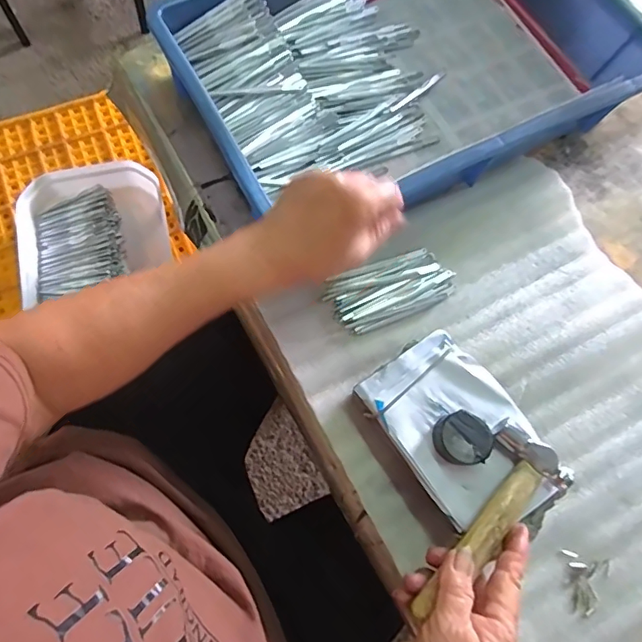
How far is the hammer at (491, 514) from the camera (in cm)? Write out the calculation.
Edges: (409, 608), (558, 459)
Real span across the line of sight ≈ 15.4 cm
Apparent span = sqrt((558 - 409)^2 + (608 - 459)^2) = 211 px
Focal length ≈ 500 px
Distance from the camera = focal length * real span / apparent span = 500 * 15.4 / 211 = 36.5 cm
